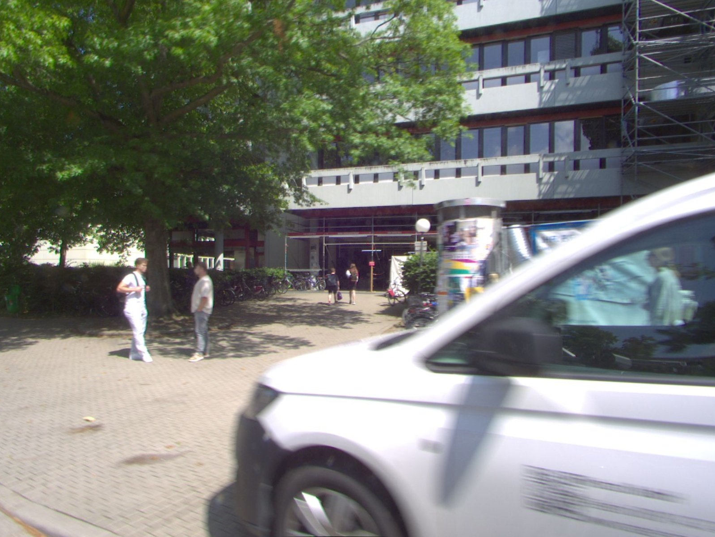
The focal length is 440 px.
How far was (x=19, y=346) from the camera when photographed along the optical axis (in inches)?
338

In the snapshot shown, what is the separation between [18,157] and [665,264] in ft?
37.3

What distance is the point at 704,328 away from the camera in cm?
252

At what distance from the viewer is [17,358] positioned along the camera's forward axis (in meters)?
7.50

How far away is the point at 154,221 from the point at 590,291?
39.1 ft

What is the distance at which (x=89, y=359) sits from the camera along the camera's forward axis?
746 cm

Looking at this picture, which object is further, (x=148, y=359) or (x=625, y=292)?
(x=148, y=359)

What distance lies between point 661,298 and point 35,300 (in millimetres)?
19907

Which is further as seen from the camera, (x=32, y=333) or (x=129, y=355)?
(x=32, y=333)

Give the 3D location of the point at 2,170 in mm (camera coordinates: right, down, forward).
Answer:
(-7177, -1904, 8488)

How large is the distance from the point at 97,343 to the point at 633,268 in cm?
1000

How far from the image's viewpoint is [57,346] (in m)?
8.68

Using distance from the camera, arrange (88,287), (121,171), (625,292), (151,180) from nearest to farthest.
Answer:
(625,292) < (121,171) < (151,180) < (88,287)

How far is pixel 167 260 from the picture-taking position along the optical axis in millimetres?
11773

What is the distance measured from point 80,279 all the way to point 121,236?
32.0 meters

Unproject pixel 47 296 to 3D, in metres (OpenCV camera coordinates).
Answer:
(-11.28, 0.96, 15.28)

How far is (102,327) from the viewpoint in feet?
34.6

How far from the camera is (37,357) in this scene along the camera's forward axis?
7.48 metres

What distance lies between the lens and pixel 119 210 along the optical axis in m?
11.2

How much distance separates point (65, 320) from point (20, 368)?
7.16m

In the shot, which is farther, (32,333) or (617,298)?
(32,333)

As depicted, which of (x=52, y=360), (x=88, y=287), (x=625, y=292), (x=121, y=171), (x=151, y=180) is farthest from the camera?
(x=88, y=287)

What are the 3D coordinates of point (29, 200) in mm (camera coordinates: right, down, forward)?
(-8624, -1725, 11075)
